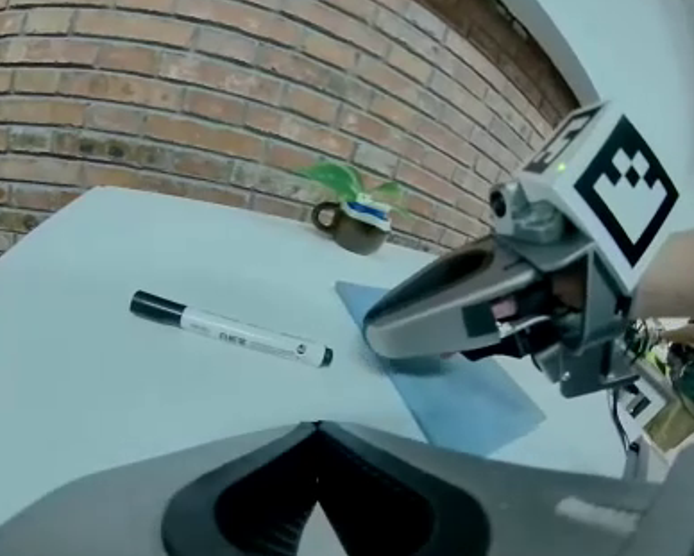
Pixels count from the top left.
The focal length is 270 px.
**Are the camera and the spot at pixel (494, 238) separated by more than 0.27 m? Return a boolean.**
false

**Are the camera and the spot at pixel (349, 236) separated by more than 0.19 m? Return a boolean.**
true

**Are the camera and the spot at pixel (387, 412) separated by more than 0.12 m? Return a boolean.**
true

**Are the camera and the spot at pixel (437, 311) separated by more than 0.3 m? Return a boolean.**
false

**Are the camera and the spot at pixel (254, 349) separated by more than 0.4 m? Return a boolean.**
false

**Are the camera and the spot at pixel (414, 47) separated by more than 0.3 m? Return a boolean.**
true

